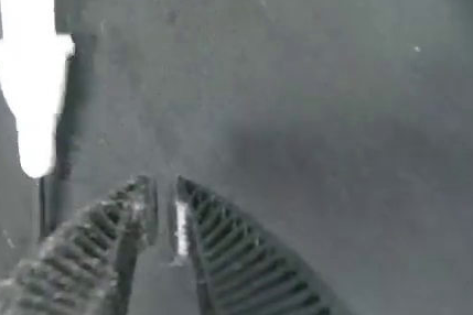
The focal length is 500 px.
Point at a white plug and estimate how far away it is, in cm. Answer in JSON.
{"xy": [29, 58], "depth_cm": 14.1}
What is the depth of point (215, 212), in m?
0.117
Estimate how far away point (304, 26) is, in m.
0.142
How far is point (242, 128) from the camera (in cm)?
15.0
